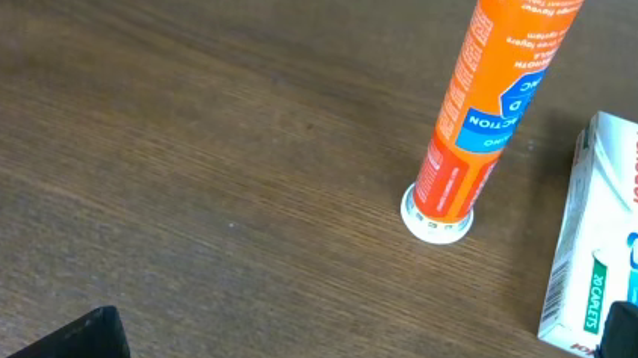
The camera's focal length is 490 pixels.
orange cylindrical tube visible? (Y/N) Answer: Y.
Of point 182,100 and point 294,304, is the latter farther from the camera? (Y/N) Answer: N.
